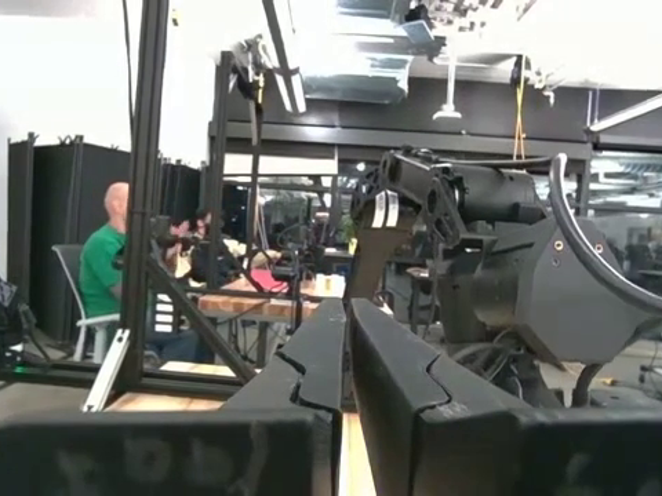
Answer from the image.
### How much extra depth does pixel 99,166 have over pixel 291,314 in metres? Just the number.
1.29

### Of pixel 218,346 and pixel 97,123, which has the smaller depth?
pixel 218,346

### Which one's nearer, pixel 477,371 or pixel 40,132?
pixel 477,371

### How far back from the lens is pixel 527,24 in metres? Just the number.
3.39

